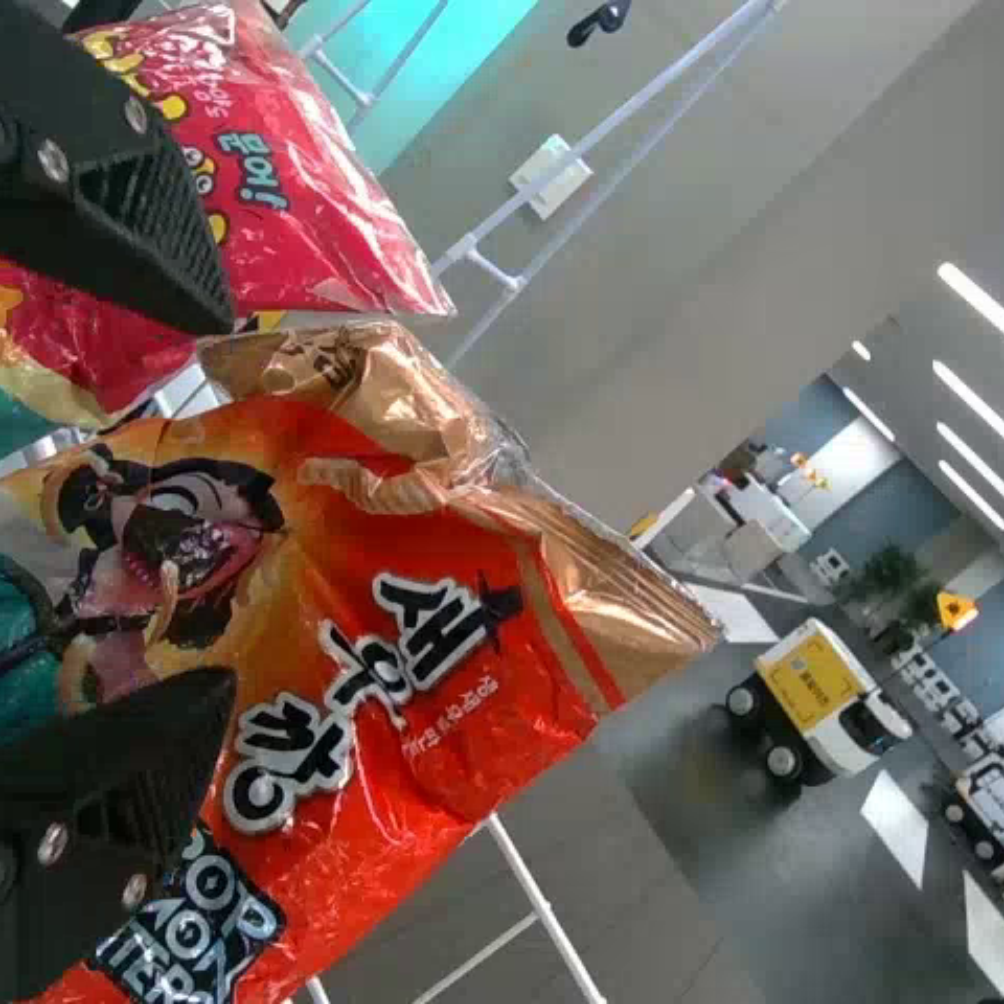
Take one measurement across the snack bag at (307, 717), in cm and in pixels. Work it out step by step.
Actual span ~ 12.3 cm
Opposite edges: (99, 439), (425, 874)
Apparent span = sqrt((425 - 99)**2 + (874 - 439)**2) = 544 px
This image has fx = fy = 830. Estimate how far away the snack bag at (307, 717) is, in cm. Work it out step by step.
Distance = focal length * actual span / apparent span = 830 * 12.3 / 544 = 18.8 cm
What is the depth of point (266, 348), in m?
0.200
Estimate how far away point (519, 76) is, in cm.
153.1
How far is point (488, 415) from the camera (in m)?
0.209
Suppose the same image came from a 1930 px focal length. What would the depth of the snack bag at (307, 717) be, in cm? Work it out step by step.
Distance = focal length * actual span / apparent span = 1930 * 12.3 / 544 = 43.6 cm
